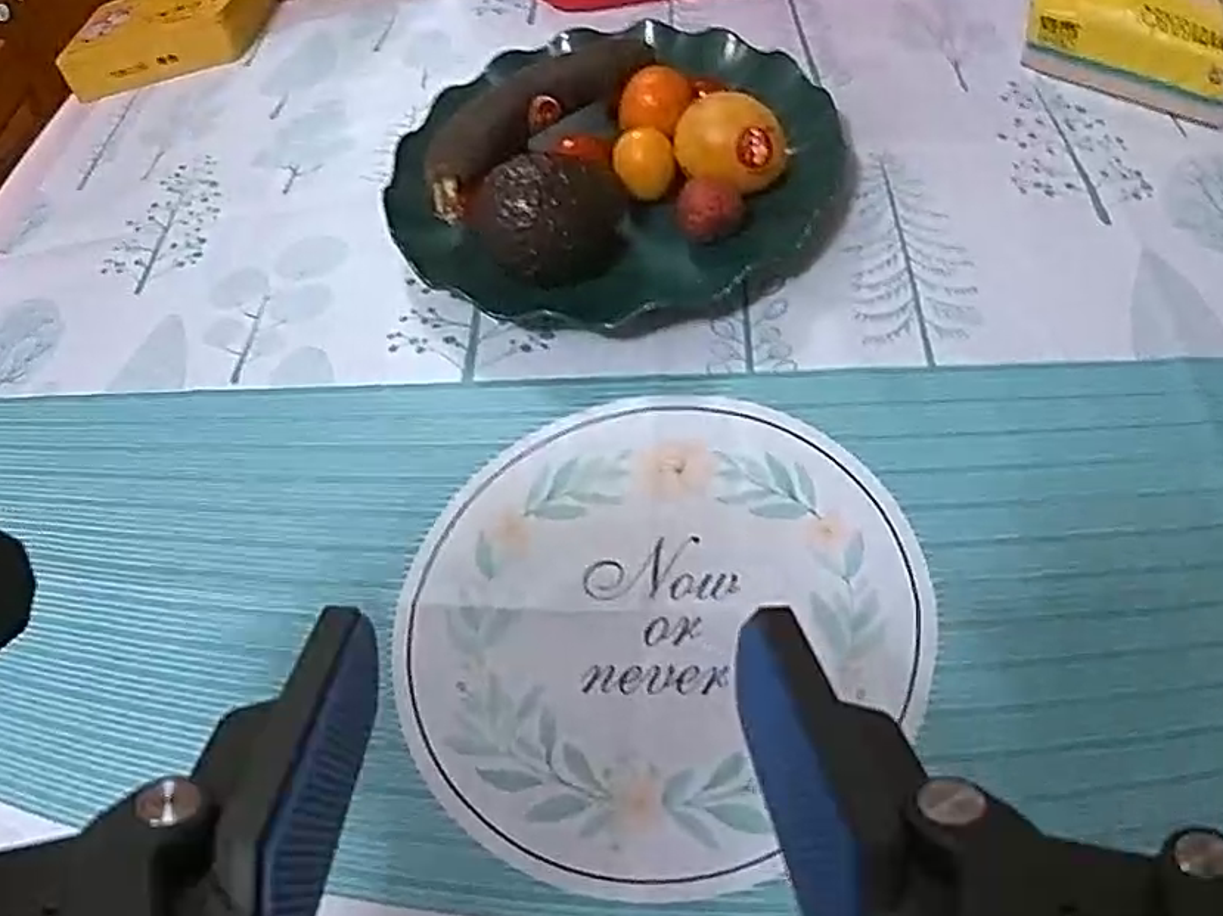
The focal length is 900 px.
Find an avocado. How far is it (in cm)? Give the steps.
Pixel: (548, 220)
Edges: (469, 204), (622, 233)
Apparent span = sqrt((622 - 469)^2 + (233 - 204)^2) = 156 px
Actual span ≈ 7.1 cm
Depth = focal length * actual span / apparent span = 900 * 7.1 / 156 = 41.0 cm
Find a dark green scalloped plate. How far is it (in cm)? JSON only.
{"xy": [663, 279], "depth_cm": 42.0}
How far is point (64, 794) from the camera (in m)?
0.32
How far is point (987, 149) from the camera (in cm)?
44.0
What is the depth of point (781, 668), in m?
0.10
